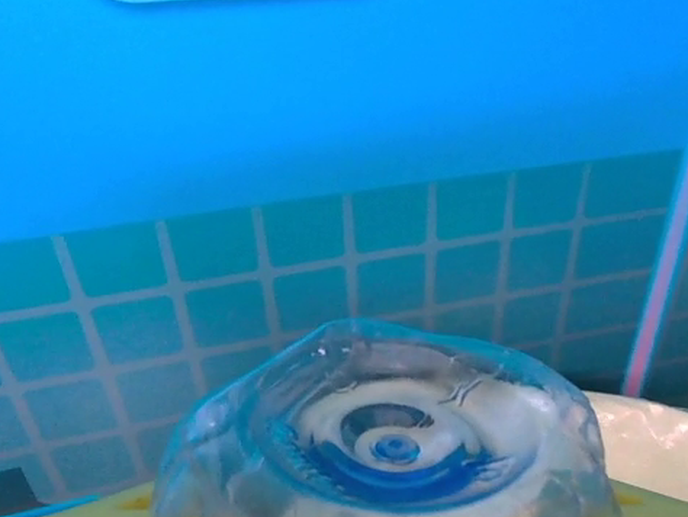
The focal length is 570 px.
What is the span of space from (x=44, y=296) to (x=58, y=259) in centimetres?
1.8

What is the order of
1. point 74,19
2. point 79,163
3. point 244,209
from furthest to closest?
point 244,209 → point 79,163 → point 74,19

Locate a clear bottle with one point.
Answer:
(388, 494)

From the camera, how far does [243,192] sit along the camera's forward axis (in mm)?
226

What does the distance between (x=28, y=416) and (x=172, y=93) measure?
15.6 centimetres

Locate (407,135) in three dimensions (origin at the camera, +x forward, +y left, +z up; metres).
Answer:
(0.230, -0.026, 0.049)

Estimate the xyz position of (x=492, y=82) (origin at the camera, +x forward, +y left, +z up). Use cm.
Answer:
(22.8, -5.9, 7.0)

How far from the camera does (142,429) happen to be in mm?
266

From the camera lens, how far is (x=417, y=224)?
0.821ft

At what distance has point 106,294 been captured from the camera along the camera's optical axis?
23.3cm

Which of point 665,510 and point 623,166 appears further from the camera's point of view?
point 623,166

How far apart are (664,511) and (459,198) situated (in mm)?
188

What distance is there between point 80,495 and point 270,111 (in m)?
0.208

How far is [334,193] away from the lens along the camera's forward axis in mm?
235

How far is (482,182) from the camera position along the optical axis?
0.248m

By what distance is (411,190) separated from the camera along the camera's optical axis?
9.54 inches

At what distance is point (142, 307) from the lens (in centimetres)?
23.8
